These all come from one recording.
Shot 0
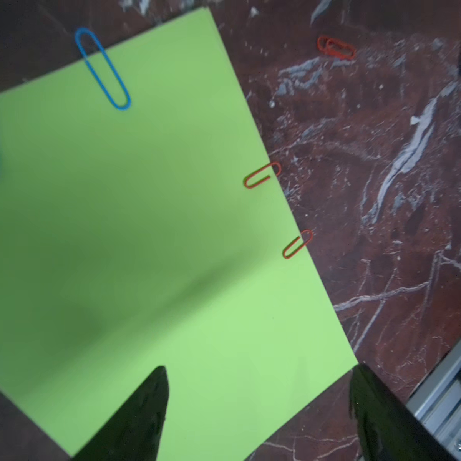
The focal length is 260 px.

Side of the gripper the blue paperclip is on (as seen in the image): left
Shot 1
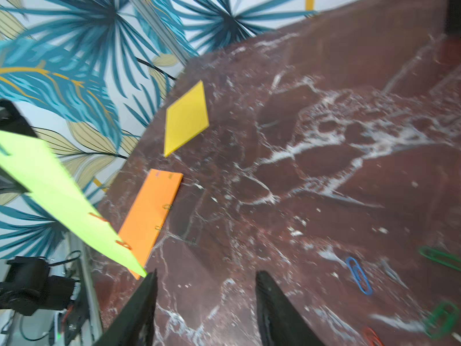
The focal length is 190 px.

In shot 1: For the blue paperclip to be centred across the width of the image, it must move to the left.
